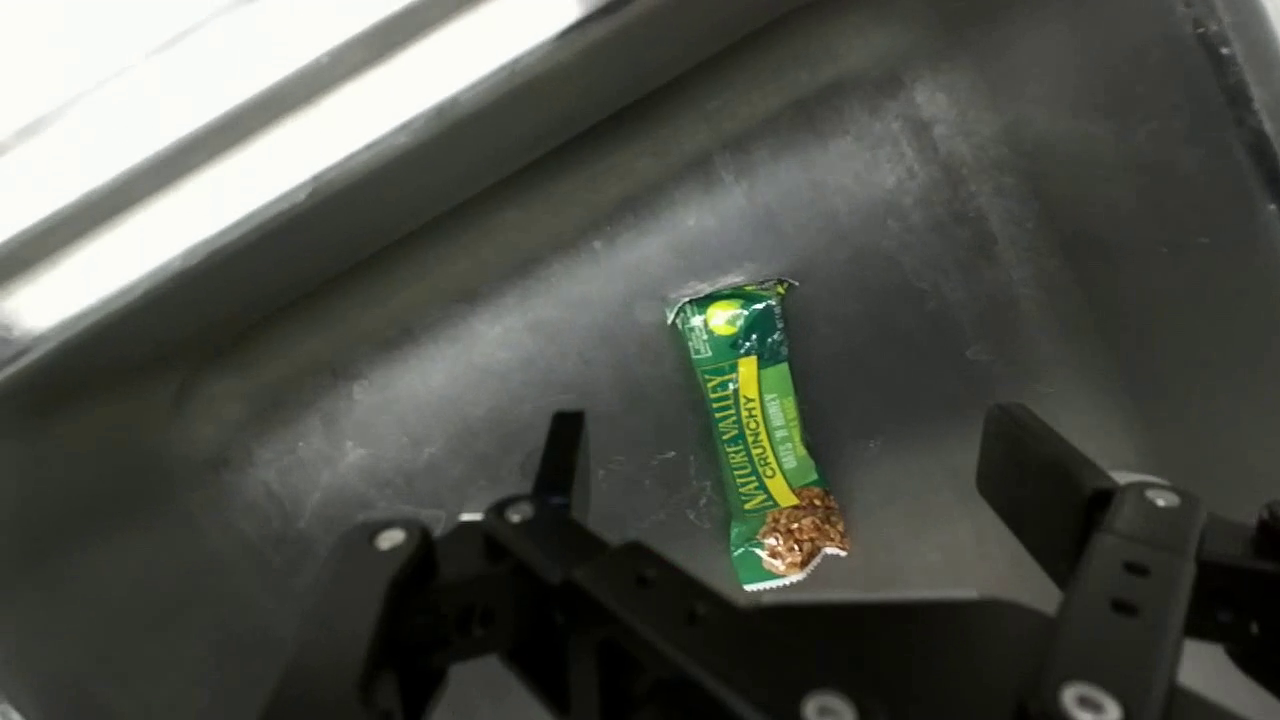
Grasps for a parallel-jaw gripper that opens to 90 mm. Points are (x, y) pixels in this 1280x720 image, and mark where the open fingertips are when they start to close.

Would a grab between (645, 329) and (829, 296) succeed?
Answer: No

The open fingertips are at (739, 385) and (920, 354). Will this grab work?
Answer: No

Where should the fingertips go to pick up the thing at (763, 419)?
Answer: [[690, 452], [820, 416]]

